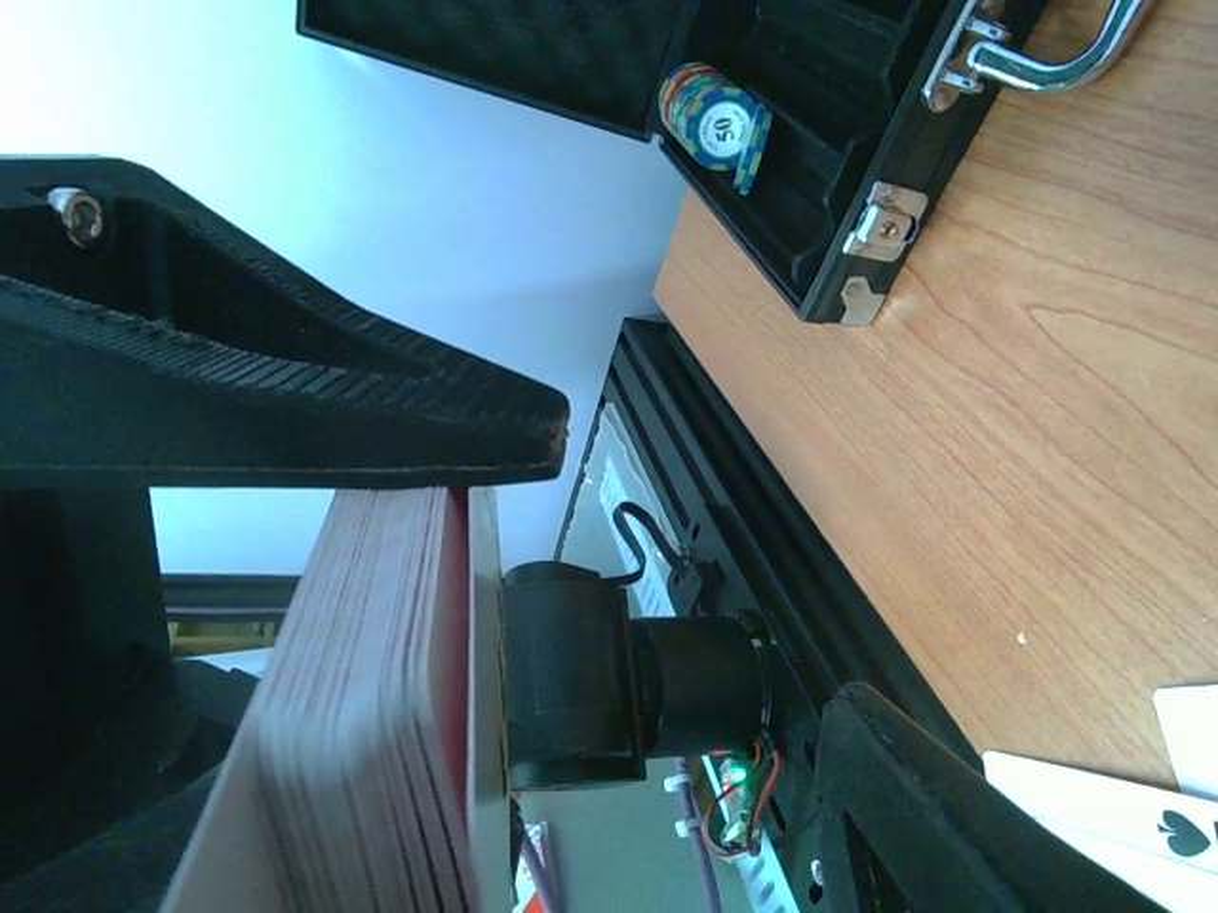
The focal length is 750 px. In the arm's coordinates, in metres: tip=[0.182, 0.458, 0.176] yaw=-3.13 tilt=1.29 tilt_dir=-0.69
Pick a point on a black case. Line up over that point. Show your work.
Black case: pixel (571, 58)
Where the gripper would land: right of the image
Error right in the image ~ -0.253 m
Error up in the image ~ 0.324 m
Image right, in the arm's axes = (cos(yaw), sin(yaw)) = (cos(-3.13), sin(-3.13)) = (-1.000, -0.012)
Image up, in the arm's axes = (-sin(yaw), cos(yaw)) = (0.012, -1.000)
Move = error right * image right + error up * image up = -0.253 * (-1.000, -0.012) + 0.324 * (0.012, -1.000) = (0.257, -0.321) m
Goal = tip + move = (0.182, 0.458) + (0.257, -0.321) = (0.439, 0.137) m
Length of the move = sqrt(0.257**2 + (-0.321)**2) = 0.411 m
Lined up before moving (within 0.02 m)? 0.411 >= 0.02, so no
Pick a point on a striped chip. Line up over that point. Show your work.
Striped chip: pixel (712, 124)
Where the gripper would land: right of the image
Error right in the image ~ -0.197 m
Error up in the image ~ 0.256 m
Image right, in the arm's axes = (cos(yaw), sin(yaw)) = (cos(-3.13), sin(-3.13)) = (-1.000, -0.012)
Image up, in the arm's axes = (-sin(yaw), cos(yaw)) = (0.012, -1.000)
Move = error right * image right + error up * image up = -0.197 * (-1.000, -0.012) + 0.256 * (0.012, -1.000) = (0.200, -0.254) m
Goal = tip + move = (0.182, 0.458) + (0.200, -0.254) = (0.382, 0.204) m
Length of the move = sqrt(0.200**2 + (-0.254)**2) = 0.323 m
Lined up before moving (within 0.02 m)? 0.323 >= 0.02, so no
